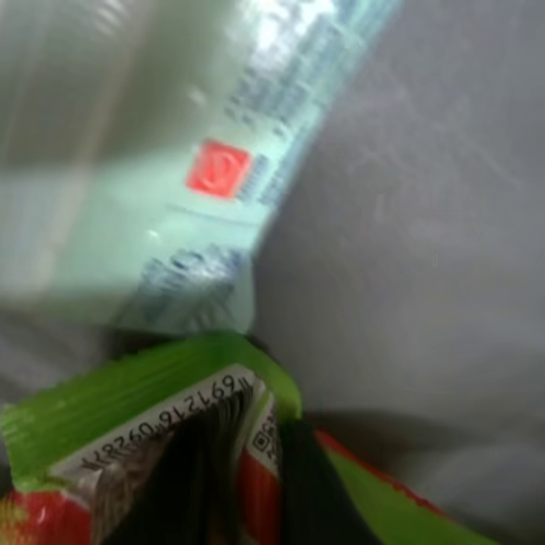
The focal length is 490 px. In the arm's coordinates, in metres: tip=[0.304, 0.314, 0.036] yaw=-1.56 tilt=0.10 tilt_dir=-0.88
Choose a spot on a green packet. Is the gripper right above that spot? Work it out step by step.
Green packet: pixel (88, 421)
Spot straight below the gripper: (227, 394)
Gap right in the image ≈ -0.025 m
Gap up in the image ≈ 0.010 m, ignoring height (the point only appears below the landing spot because of the viewpoint)
Image right, in the arm's axes = (cos(yaw), sin(yaw)) = (cos(-1.56), sin(-1.56)) = (0.011, -1.000)
Image up, in the arm's axes = (-sin(yaw), cos(yaw)) = (1.000, 0.011)
Move = gap right * image right + gap up * image up = -0.025 * (0.011, -1.000) + 0.010 * (1.000, 0.011) = (0.010, 0.025) m
Goal = tip + move = (0.304, 0.314) + (0.010, 0.025) = (0.314, 0.339) m
Distance to move = sqrt(0.010^2 + 0.025^2) = 0.027 m
Lined up (within 0.02 m)? 0.027 >= 0.02, so no
